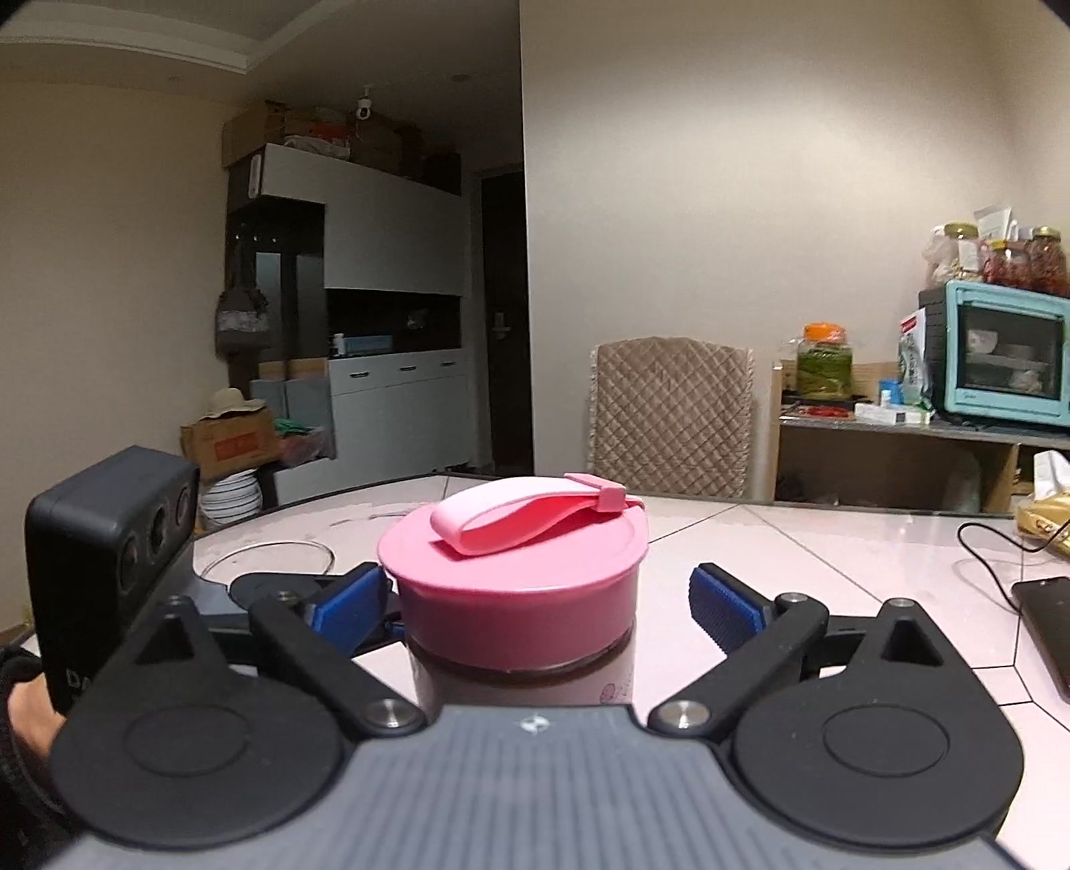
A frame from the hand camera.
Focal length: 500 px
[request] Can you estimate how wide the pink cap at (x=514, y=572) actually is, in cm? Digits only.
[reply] 6
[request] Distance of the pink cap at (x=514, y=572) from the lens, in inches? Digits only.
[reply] 5
